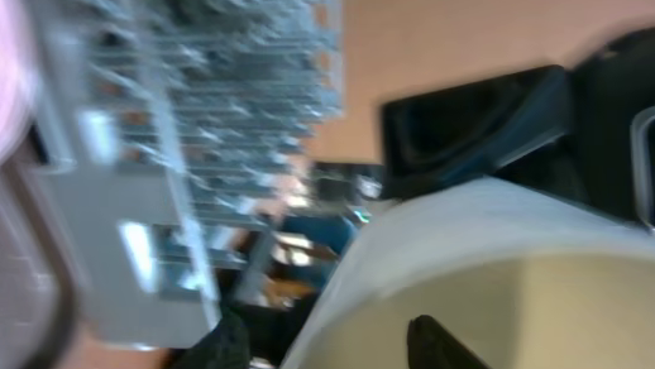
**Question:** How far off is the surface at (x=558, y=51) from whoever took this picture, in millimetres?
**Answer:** roughly 734 mm

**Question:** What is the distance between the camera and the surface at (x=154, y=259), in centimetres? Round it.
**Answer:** roughly 27 cm

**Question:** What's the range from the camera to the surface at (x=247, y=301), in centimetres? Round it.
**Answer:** roughly 46 cm

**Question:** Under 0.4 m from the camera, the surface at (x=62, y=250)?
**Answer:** yes

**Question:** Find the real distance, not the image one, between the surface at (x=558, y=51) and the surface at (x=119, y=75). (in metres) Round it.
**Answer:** roughly 0.76 m

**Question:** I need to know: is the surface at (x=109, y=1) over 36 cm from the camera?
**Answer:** no

